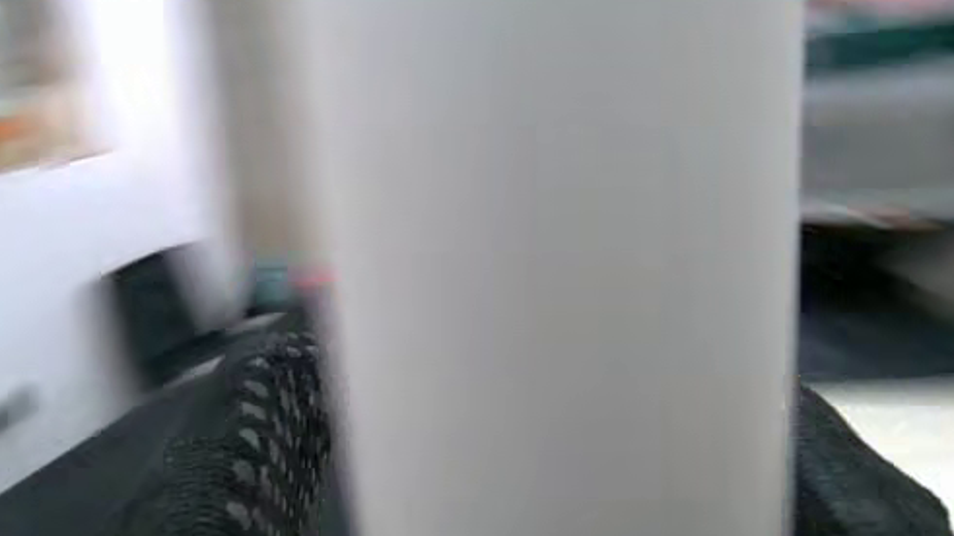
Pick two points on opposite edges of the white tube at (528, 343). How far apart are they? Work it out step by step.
True size ≈ 3.2 cm
Endpoints: (339, 343), (787, 343)
Size in the image = 787 - 339 = 448 px
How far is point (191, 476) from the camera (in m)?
0.063
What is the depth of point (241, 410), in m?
0.071
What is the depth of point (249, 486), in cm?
6.5
